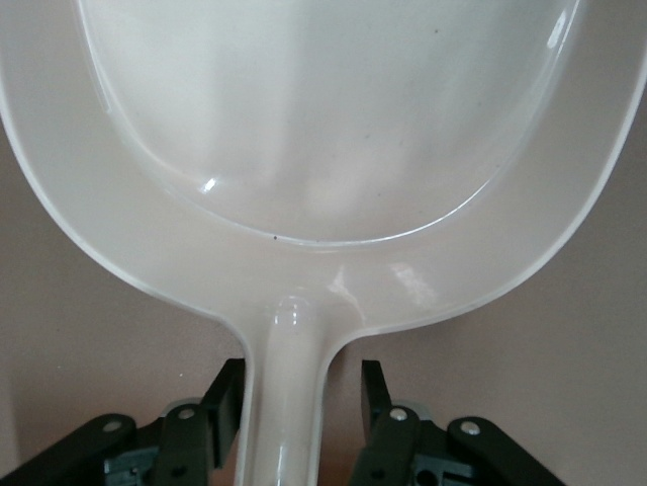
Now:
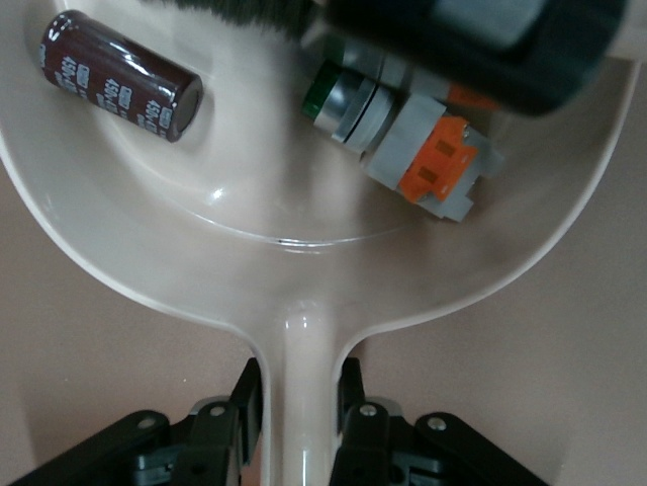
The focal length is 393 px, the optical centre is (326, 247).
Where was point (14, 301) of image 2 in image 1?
[12, 285]
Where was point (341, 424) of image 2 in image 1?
moved
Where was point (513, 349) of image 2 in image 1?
[504, 358]
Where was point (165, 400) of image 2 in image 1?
[157, 394]
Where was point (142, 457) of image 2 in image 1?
on the gripper
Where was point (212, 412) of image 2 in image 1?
on the gripper
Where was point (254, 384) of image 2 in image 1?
on the gripper
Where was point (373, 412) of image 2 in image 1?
on the gripper
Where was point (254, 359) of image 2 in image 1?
on the gripper
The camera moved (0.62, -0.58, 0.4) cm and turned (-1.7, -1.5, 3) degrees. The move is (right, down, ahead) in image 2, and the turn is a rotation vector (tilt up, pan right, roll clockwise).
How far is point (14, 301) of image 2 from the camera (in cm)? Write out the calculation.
In image 1: (12, 285)
Lens distortion: small
Without the rotation = (12, 285) rotated by (1.7, 1.5, -3) degrees = (31, 288)
Disparity in x = 31 - 14 = 17 px
Pixels from centre = 31 - 326 = -295 px
Depth = (focal length · move right - pixels from centre · move ahead) / disparity = (393 · 0.62 - (-295) · 0.4) / 17 = (243.66 - (-118)) / 17 = 361.66 / 17 = 21.3 cm
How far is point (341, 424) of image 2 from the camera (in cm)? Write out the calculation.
In image 1: it moved, so can't triangulate
Estimated depth ≈ 13.3 cm
